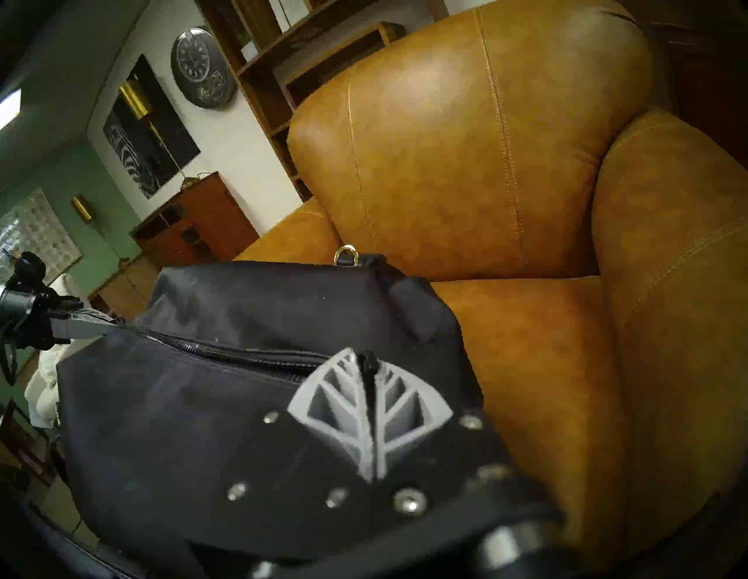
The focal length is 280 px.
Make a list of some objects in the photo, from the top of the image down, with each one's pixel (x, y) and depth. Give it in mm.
- round black wall clock: [200, 71]; 1643 mm
- brown wooden cabinet: [297, 87]; 1400 mm
- gold floor lamp: [131, 90]; 1818 mm
- wooden bookshelf: [273, 103]; 1598 mm
- black framed picture: [152, 143]; 2459 mm
- brown wooden cabinet: [203, 222]; 2258 mm
- brown leather armchair: [587, 244]; 420 mm
- brown wooden cabinet: [126, 294]; 3086 mm

